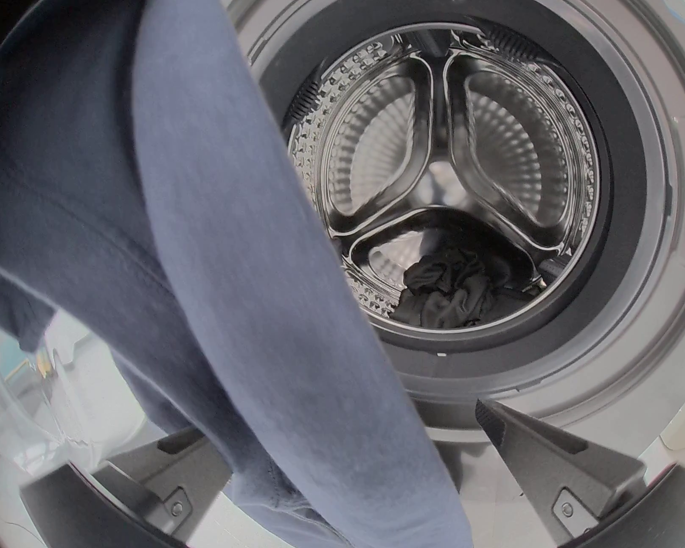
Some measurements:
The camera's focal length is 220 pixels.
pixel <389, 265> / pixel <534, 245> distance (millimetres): 288
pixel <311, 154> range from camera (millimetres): 410
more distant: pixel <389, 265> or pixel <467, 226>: pixel <389, 265>
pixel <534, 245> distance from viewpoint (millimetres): 313
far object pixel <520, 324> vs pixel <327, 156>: pixel <327, 156>
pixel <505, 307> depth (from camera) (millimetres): 235
